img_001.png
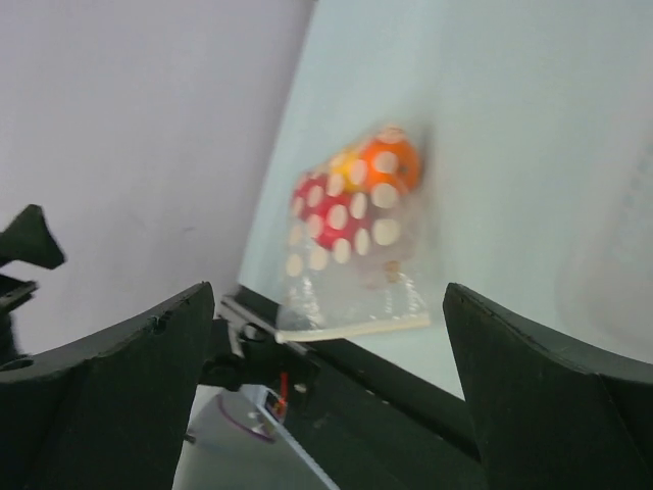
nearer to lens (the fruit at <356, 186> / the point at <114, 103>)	fruit at <356, 186>
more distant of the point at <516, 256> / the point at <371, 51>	point at <371, 51>
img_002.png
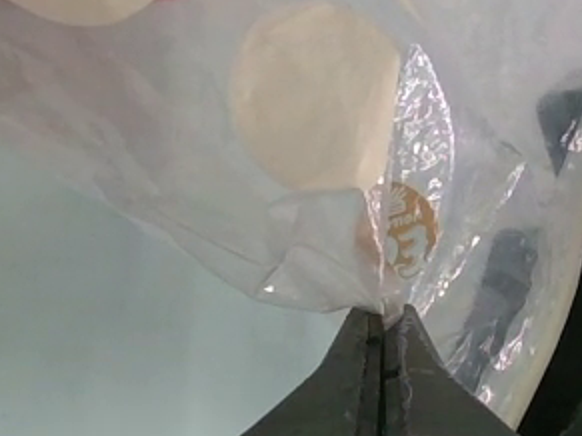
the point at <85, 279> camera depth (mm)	257
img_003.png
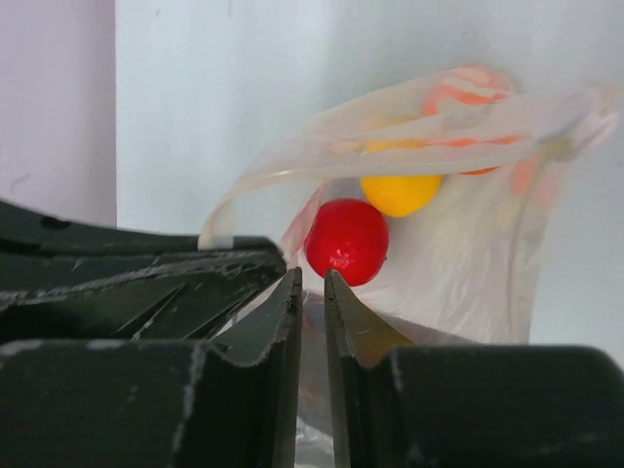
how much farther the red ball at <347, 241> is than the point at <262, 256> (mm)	133
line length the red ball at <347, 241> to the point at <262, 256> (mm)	140
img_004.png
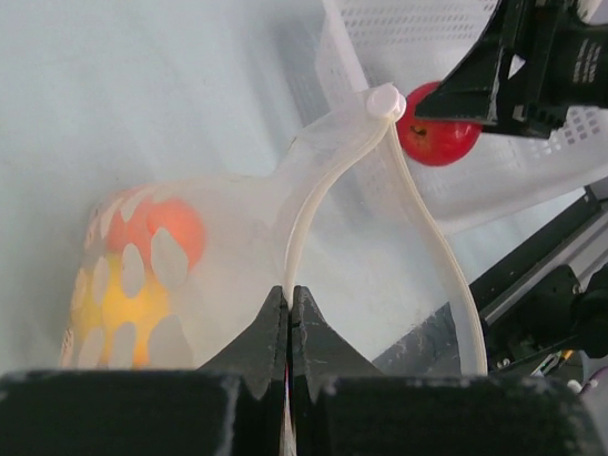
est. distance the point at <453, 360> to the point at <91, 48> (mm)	467
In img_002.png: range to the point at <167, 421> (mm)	290
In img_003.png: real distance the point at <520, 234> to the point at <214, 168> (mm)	360
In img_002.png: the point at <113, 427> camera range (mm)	267
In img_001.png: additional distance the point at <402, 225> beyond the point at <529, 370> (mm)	354
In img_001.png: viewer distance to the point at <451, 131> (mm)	451
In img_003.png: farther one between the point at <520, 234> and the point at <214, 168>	point at <214, 168>
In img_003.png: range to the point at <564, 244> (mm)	294
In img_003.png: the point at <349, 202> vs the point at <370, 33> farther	point at <370, 33>
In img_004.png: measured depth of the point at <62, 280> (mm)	325
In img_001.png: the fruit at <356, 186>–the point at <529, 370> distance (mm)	388
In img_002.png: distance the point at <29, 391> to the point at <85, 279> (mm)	38
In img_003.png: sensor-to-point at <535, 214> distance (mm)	302
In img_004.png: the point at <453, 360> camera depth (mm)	460
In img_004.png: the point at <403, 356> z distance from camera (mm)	438
